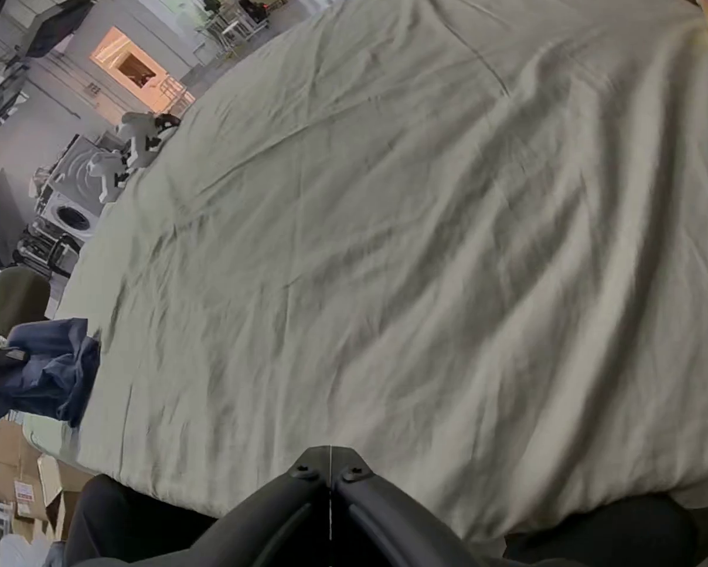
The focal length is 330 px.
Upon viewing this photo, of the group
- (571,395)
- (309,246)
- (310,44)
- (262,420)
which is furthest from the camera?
(310,44)

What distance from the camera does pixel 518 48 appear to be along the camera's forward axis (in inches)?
9.52

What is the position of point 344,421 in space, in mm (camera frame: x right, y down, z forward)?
(-4, 72, 163)

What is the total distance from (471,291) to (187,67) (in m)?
7.61

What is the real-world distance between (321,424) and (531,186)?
0.588 feet

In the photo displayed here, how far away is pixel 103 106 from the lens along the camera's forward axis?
5272 millimetres

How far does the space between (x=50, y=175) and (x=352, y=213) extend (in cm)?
295.7

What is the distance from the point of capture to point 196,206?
0.40m

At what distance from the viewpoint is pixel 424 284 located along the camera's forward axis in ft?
0.58

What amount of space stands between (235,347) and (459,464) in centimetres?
17.3

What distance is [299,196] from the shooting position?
0.28 metres

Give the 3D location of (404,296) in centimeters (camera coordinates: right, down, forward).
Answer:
(2.7, 0.7, 18.1)

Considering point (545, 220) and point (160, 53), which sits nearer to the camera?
point (545, 220)

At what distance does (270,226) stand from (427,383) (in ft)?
0.63

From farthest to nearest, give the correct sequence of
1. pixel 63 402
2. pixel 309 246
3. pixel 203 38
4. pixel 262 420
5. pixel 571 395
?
pixel 203 38 > pixel 63 402 > pixel 309 246 > pixel 262 420 > pixel 571 395

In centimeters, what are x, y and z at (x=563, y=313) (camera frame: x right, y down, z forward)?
(9.5, 1.2, 13.3)

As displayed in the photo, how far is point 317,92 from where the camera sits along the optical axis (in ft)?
1.25

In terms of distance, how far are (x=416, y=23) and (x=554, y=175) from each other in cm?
35.3

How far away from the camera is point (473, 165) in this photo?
20.2 cm

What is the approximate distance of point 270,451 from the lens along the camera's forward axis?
175mm

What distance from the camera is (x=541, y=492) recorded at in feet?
0.33

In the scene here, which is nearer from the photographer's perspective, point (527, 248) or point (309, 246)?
point (527, 248)

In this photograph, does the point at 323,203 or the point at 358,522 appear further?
the point at 323,203
